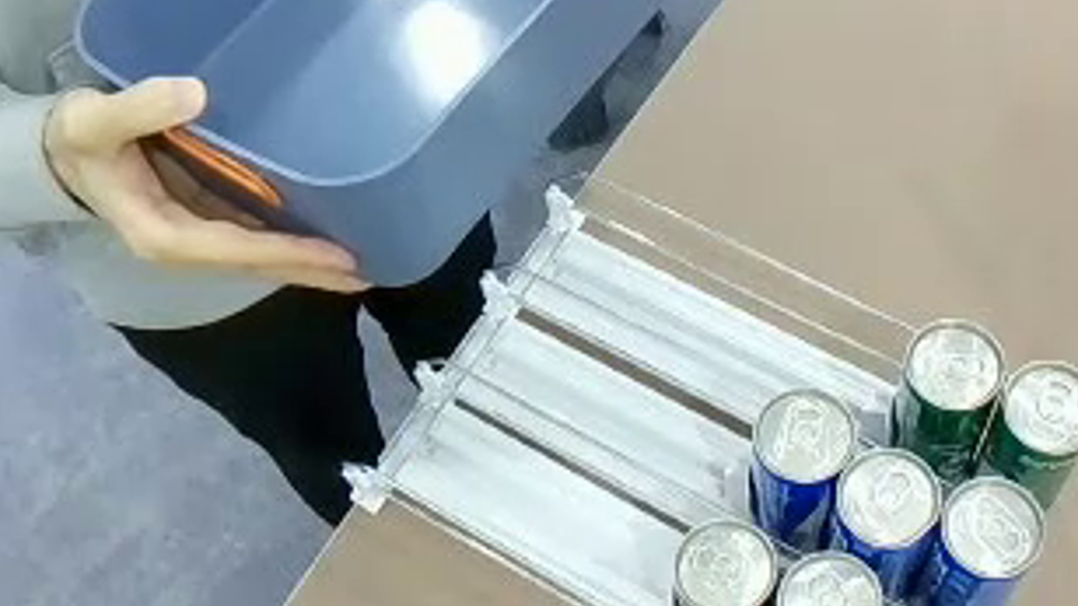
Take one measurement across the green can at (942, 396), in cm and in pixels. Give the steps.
Physical size ≈ 4.9 cm
Opposite edges: (901, 383), (991, 413)
Apparent size = √((991 − 901)² + (413 − 383)²) = 95 px
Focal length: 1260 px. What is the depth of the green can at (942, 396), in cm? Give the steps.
Depth = focal length × physical size ÷ apparent size = 1260 × 4.9 ÷ 95 = 65.0 cm
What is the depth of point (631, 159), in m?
0.86
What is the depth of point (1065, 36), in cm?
89.0
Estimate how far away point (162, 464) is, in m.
1.77
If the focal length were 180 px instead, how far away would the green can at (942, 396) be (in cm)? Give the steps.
Depth = focal length × physical size ÷ apparent size = 180 × 4.9 ÷ 95 = 9.3 cm
